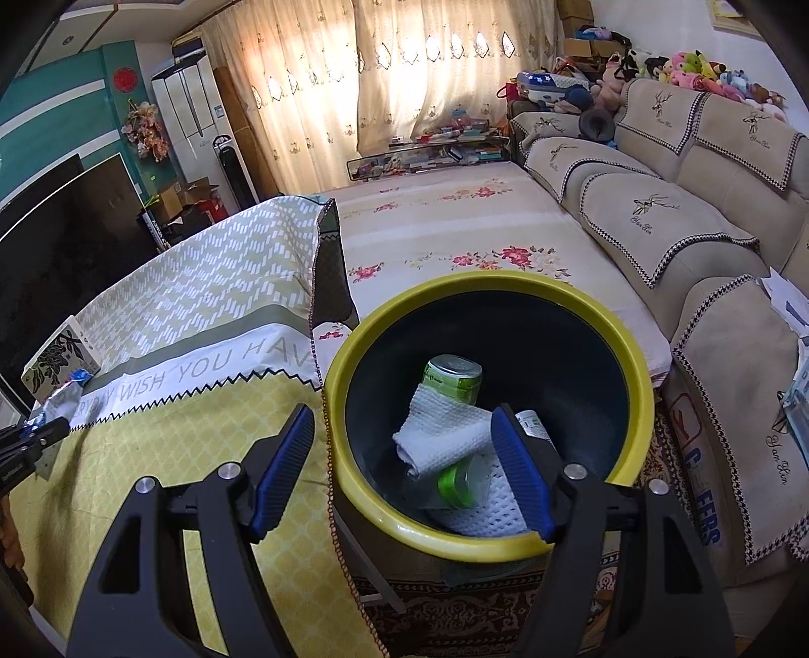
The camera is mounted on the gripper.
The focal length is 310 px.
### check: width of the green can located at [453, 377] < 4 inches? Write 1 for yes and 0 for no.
1

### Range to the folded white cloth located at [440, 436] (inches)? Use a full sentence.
Looking through the camera, the folded white cloth located at [440, 436] is about 10.3 inches away.

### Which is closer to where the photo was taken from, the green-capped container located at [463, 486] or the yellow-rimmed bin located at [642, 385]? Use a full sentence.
When the green-capped container located at [463, 486] and the yellow-rimmed bin located at [642, 385] are compared by distance to the camera, the closer is the yellow-rimmed bin.

